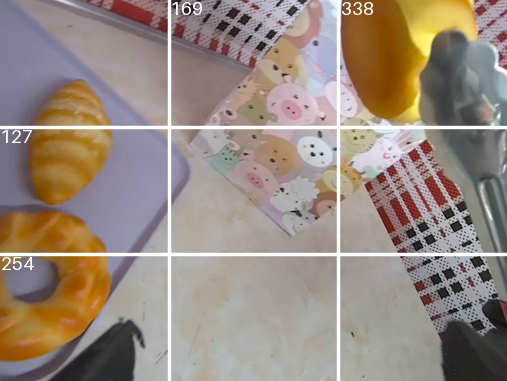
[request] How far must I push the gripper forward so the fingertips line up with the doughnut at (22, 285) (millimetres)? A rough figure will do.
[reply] 128 mm
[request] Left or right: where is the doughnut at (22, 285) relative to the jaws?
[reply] left
